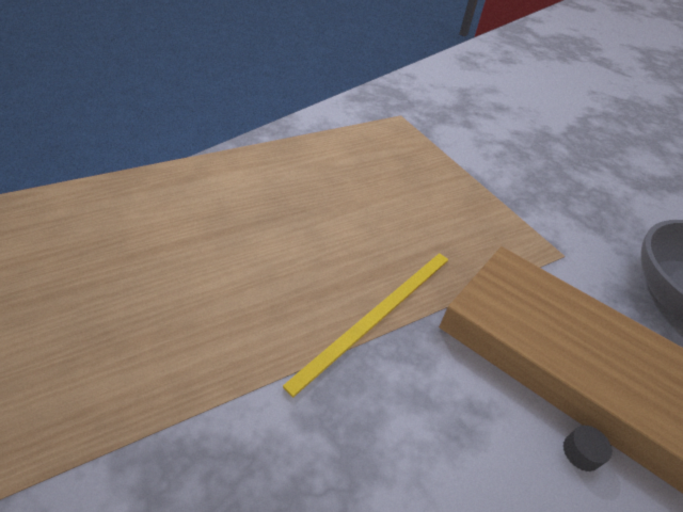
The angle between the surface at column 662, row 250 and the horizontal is 52°.
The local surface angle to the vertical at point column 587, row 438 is 90°.
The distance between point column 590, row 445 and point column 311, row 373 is 6.6 inches.
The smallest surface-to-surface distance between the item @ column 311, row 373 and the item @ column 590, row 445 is 5.2 inches.
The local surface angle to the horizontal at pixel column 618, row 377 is 0°.
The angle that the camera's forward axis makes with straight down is 45°.
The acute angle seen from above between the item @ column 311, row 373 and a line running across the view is 47°.
